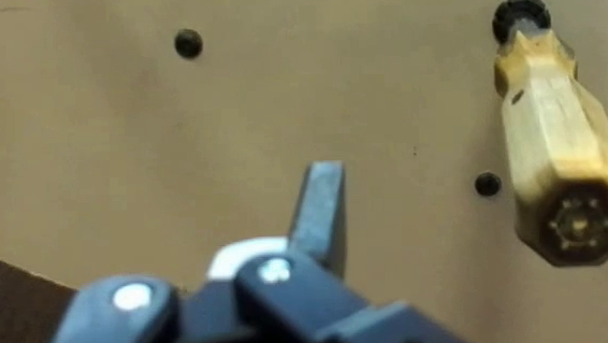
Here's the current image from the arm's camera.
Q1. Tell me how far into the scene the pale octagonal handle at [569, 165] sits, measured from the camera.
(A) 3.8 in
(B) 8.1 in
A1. (B)

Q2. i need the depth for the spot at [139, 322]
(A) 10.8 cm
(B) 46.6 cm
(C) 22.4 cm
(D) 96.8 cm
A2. (A)

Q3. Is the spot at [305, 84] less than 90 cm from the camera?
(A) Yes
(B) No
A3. (A)

